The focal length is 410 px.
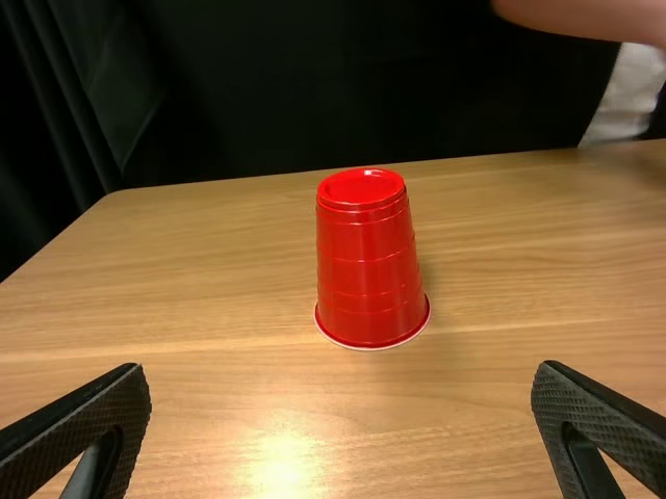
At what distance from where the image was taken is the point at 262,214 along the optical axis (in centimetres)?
51.2

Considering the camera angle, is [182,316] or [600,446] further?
[182,316]

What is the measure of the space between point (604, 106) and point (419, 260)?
1.403ft

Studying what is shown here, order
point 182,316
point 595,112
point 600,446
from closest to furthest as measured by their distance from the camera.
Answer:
point 600,446, point 182,316, point 595,112

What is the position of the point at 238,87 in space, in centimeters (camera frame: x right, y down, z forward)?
(-15.0, -24.6, 62.2)

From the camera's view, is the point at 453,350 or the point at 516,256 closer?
the point at 453,350

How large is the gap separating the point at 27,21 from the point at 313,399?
0.676 metres

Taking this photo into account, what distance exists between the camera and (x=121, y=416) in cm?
7.0

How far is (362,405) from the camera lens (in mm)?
263

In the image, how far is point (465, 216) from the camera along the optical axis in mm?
451

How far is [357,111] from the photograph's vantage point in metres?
0.629

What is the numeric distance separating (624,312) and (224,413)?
0.301 meters

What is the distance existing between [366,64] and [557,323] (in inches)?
17.82

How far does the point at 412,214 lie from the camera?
0.469 meters

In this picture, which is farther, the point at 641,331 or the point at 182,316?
the point at 182,316

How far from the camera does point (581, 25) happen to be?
0.420 metres

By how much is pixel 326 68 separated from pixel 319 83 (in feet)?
0.079

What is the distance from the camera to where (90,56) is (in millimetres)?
602

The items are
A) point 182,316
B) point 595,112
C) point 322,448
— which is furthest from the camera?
point 595,112

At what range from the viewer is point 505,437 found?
23.4cm

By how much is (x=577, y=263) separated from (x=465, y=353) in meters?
0.154

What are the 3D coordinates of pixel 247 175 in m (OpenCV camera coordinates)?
(-0.153, -0.124, 0.696)

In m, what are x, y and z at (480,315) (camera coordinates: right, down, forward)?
(0.113, 0.053, 0.320)
